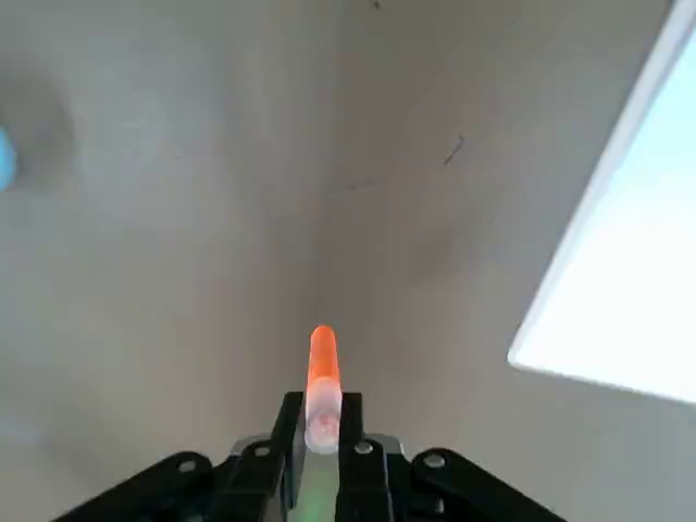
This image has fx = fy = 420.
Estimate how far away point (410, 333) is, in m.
0.355
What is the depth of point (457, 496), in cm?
9.0
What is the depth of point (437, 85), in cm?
24.9
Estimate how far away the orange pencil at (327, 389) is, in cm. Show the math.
Actual span ~ 1.3 cm
Opposite edges: (307, 388), (341, 391)
Span in the image = sqrt((341 - 307)**2 + (391 - 388)**2) = 34 px
Distance = focal length * actual span / span in the image = 420 * 1.3 / 34 = 16.1 cm
